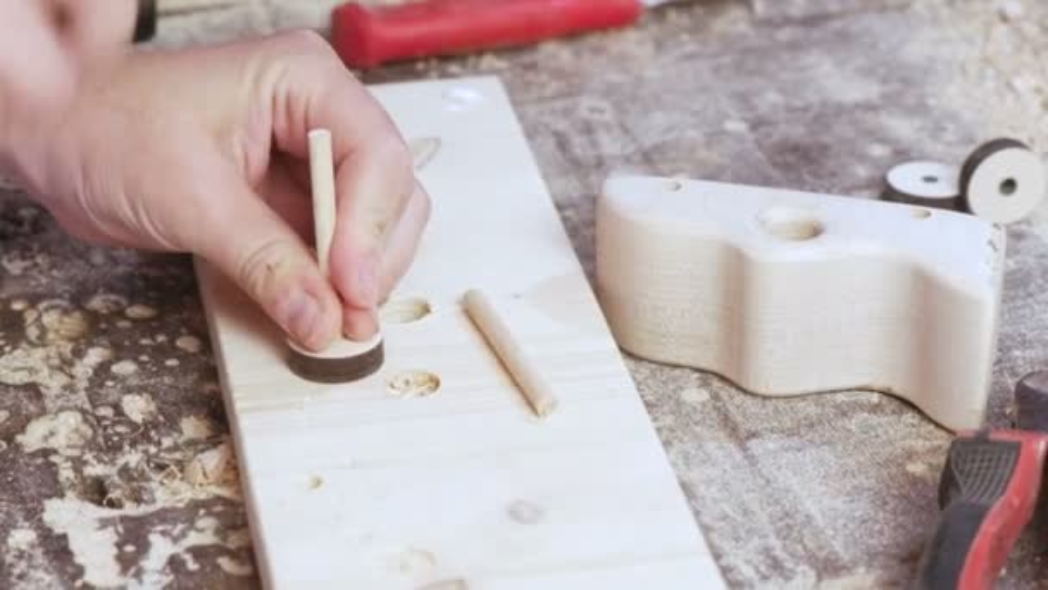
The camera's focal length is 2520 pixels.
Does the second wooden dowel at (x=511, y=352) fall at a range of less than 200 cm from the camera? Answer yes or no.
yes
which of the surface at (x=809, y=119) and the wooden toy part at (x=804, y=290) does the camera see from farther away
the surface at (x=809, y=119)
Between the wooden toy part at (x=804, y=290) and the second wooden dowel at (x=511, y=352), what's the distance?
about 9.9 cm
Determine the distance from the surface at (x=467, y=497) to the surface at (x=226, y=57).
about 18.1 cm
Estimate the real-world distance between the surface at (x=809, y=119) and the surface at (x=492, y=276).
about 20.9 cm
